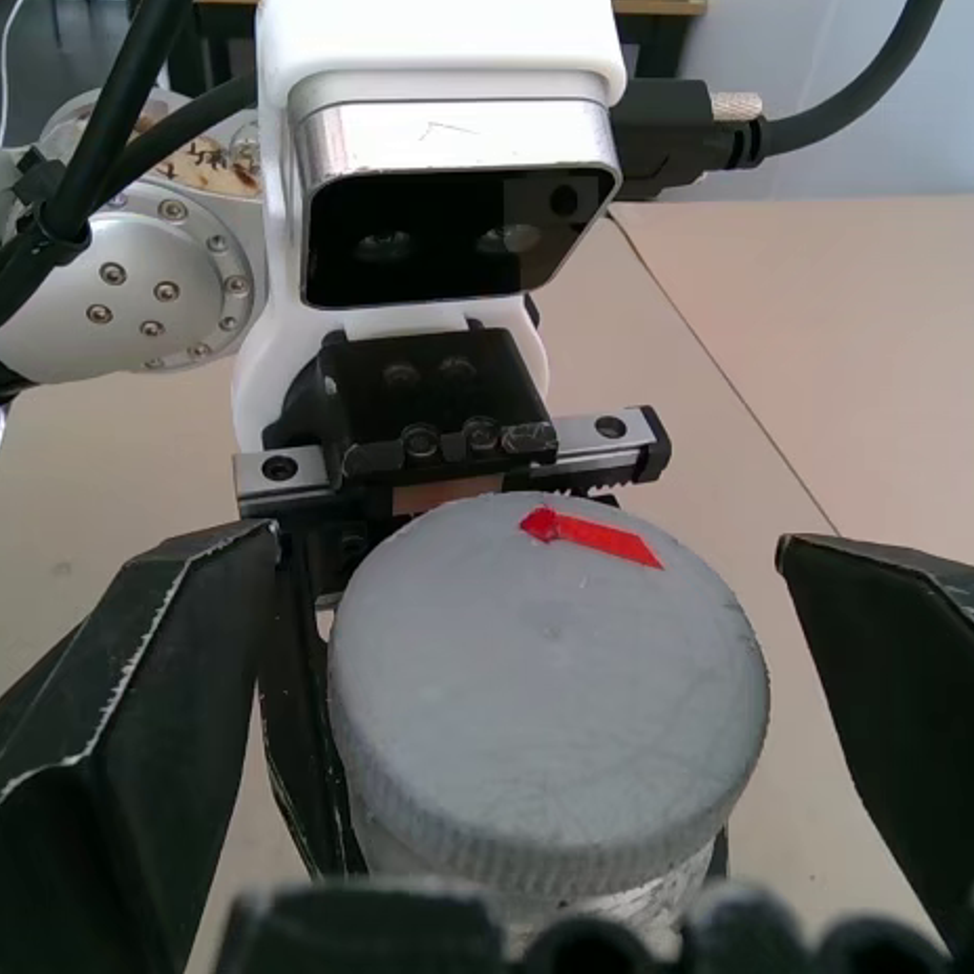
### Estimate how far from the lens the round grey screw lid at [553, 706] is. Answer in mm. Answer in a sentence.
The camera is separated from the round grey screw lid at [553, 706] by 81 mm.

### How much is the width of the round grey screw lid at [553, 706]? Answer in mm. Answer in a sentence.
The span of the round grey screw lid at [553, 706] from edge to edge is 45 mm.

